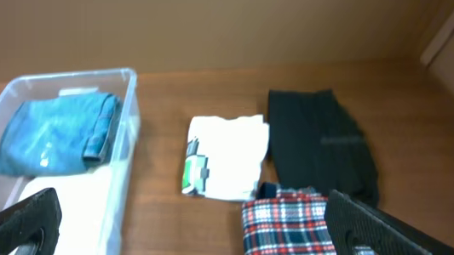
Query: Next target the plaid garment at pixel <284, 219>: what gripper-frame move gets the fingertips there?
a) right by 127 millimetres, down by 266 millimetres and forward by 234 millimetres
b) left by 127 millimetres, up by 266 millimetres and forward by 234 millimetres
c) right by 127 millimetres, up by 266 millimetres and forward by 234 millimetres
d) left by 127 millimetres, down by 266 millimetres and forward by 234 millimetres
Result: a
